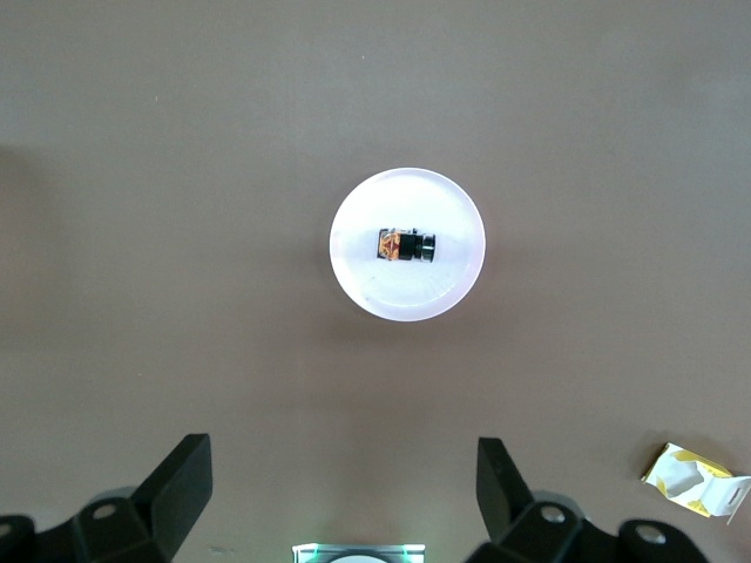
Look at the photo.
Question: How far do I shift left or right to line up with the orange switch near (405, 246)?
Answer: Approximately 4.6 cm right.

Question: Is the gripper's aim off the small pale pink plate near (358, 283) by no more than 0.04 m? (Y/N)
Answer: Y.

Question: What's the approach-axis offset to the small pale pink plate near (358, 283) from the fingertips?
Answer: Still 40.5 cm.

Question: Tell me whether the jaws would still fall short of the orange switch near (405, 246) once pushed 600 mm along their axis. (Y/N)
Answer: N.

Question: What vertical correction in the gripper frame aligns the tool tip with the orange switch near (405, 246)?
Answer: Move the gripper 5.9 cm up.

